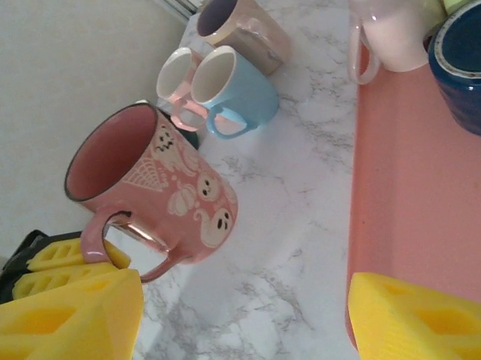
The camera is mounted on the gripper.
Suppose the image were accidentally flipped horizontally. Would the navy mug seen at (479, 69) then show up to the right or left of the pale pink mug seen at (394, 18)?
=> left
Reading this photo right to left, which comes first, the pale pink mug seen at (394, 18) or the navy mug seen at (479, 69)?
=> the navy mug
